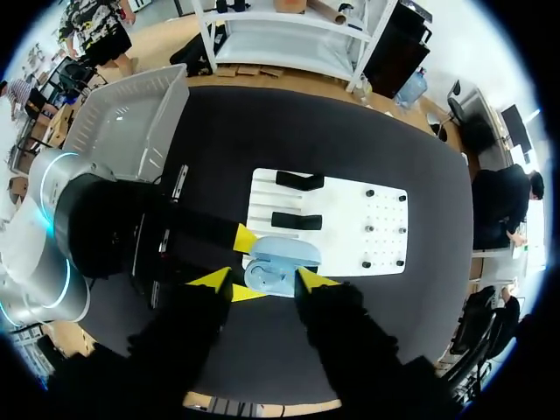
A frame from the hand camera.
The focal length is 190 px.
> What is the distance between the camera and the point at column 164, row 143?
Close to 10.9 in.
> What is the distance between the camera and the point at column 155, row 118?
Close to 8.7 in.
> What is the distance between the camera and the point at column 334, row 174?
Close to 11.7 in.
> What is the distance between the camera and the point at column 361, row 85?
Close to 43.7 in.
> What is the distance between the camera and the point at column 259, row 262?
Close to 4.8 in.
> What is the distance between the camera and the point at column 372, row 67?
Close to 39.8 in.
